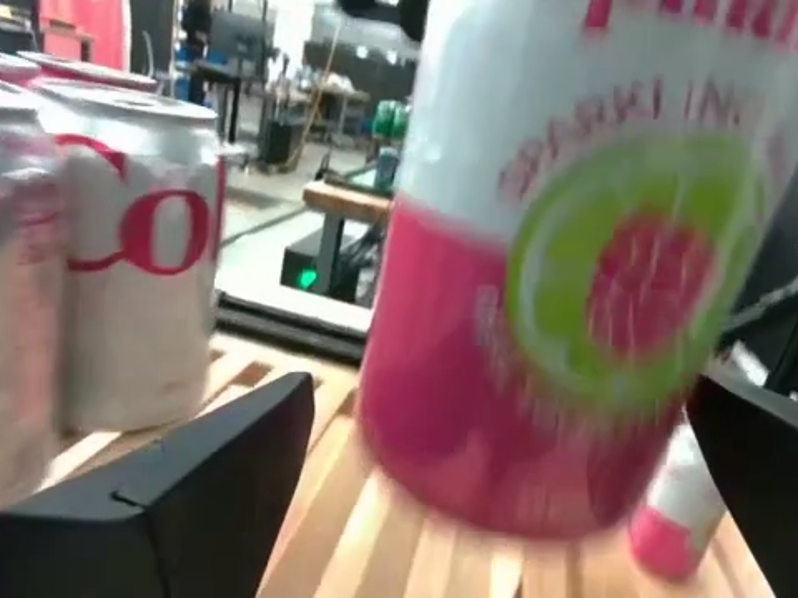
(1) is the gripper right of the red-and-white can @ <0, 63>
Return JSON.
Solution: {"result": true}
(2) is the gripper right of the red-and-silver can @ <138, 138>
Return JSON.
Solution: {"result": true}
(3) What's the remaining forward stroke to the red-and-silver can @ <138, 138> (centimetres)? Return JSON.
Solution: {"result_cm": 7.7}
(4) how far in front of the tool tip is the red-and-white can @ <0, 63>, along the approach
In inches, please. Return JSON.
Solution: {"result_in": 4.0}
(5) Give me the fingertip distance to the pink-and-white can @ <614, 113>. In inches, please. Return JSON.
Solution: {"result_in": 2.4}
